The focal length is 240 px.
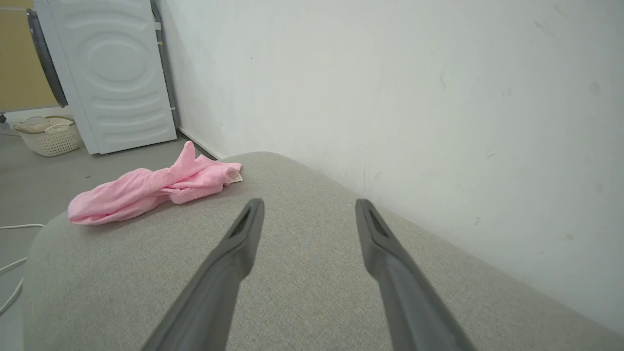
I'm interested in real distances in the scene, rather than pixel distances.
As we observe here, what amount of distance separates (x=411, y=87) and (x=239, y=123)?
76.4 cm

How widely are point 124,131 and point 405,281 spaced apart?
1736 mm

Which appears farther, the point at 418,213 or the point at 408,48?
the point at 418,213

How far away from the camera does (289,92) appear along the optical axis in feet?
2.44

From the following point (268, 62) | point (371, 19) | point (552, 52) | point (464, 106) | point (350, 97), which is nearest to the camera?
point (552, 52)

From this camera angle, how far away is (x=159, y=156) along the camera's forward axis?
4.716ft

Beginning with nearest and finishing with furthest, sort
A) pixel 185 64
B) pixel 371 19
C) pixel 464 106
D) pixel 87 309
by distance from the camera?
pixel 87 309 < pixel 464 106 < pixel 371 19 < pixel 185 64

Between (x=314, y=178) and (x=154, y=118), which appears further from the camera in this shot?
(x=154, y=118)

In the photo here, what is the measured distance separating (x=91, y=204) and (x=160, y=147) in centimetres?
139.7

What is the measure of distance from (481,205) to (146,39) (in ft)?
5.46

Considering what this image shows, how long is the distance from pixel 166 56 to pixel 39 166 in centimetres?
92.3

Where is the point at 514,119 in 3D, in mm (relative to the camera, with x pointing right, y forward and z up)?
(318, 365, 86)

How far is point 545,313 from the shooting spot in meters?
0.28

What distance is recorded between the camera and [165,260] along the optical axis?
0.989 ft

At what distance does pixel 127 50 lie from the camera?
4.037 ft

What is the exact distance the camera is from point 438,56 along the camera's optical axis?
1.373 feet

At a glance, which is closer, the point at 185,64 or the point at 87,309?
the point at 87,309

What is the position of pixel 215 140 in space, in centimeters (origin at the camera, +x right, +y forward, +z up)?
(-50.9, 129.3, 18.5)

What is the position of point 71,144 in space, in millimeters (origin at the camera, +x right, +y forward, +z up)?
(-1394, 1354, 182)

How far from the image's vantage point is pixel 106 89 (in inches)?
48.67

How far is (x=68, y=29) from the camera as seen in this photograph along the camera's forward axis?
104.5 centimetres

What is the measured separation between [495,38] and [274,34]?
57.1 centimetres

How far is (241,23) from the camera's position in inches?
31.98
